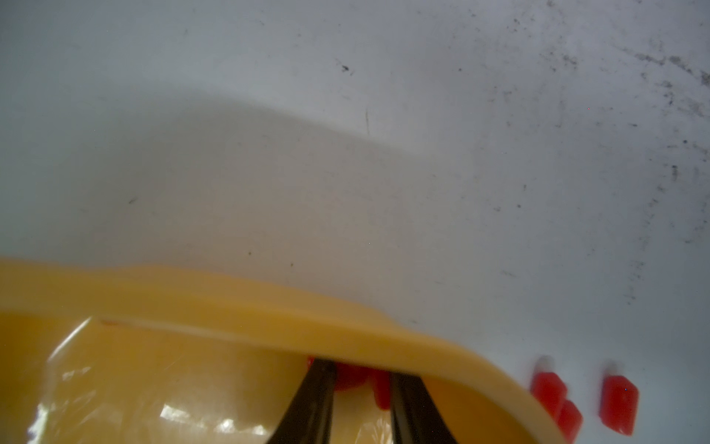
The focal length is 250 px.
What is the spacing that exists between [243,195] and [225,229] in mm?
14

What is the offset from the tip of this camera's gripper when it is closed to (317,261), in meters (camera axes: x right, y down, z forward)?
(-0.017, -0.035, 0.008)

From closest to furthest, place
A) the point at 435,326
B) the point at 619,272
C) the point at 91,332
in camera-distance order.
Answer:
1. the point at 91,332
2. the point at 435,326
3. the point at 619,272

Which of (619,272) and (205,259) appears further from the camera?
(619,272)

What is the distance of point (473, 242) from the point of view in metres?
0.119

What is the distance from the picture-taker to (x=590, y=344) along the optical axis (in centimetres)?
13.3

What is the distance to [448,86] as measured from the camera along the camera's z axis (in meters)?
0.118

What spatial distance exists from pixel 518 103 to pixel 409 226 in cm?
8.3

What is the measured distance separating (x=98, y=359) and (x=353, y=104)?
0.126 meters

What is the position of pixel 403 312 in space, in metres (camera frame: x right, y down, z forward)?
(0.021, 0.038, 0.111)

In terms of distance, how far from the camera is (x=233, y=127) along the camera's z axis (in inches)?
3.84

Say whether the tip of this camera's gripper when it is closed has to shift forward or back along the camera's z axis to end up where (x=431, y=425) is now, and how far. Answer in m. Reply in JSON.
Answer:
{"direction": "back", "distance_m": 0.034}

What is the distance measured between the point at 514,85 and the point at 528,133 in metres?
0.024

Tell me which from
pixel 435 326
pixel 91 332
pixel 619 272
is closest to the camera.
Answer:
pixel 91 332

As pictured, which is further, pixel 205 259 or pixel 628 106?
pixel 628 106

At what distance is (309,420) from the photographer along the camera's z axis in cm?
6.4

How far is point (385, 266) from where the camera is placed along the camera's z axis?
11.0 centimetres

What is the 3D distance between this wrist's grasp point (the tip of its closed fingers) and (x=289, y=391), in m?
0.028

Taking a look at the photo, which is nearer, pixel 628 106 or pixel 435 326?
pixel 435 326

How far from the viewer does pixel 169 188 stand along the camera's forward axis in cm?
9.2

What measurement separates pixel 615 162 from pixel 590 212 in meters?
0.033

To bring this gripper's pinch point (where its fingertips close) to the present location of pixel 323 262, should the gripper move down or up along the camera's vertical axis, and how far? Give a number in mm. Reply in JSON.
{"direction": "up", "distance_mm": 34}

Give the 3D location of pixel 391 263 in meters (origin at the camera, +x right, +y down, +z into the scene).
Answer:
(0.016, 0.018, 0.110)

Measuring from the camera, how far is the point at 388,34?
0.112 m

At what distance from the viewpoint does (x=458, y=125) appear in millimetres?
119

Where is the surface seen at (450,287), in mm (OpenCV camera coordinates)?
(44, 29, 116)

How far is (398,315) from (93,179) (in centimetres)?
12.5
